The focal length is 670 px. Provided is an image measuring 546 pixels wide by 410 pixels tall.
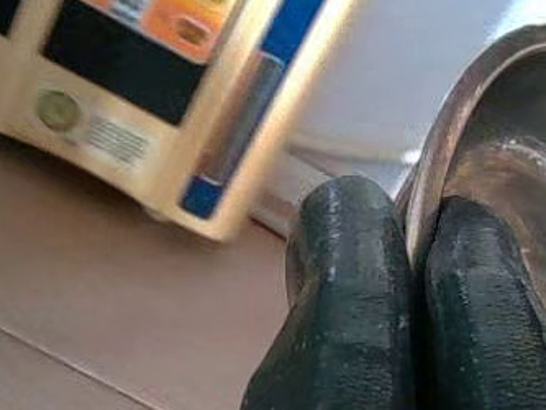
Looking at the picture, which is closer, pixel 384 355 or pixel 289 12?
pixel 384 355

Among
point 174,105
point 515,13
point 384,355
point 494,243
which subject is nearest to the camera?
point 384,355

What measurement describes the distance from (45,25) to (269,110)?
0.106 meters

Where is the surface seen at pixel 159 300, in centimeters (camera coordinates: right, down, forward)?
(-5.2, 4.5, 31.9)

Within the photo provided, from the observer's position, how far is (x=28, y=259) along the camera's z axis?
298 millimetres

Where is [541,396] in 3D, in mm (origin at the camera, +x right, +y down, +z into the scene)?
(25, 18, 59)

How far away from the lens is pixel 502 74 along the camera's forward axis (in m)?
0.132

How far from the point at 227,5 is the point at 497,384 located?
266 millimetres

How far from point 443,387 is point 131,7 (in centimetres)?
27.4

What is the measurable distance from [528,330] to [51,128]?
0.296 metres

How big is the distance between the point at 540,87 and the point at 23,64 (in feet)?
0.787

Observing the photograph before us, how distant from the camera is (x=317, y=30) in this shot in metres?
0.302

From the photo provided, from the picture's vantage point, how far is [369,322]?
0.065 m

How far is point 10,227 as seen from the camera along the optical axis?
0.311 meters

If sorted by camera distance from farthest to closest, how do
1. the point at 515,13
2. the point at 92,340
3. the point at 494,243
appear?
the point at 515,13
the point at 92,340
the point at 494,243

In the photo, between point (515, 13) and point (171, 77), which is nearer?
point (171, 77)

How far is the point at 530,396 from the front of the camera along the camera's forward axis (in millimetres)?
59

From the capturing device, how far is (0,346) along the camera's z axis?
24.9 centimetres

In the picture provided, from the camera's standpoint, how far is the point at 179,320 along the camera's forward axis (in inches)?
12.33

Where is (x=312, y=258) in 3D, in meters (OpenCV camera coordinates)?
(0.005, 0.006, 0.078)

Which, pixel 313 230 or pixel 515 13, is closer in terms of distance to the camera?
pixel 313 230

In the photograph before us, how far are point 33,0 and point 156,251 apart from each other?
0.432 ft

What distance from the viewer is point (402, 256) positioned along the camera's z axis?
7.9 cm
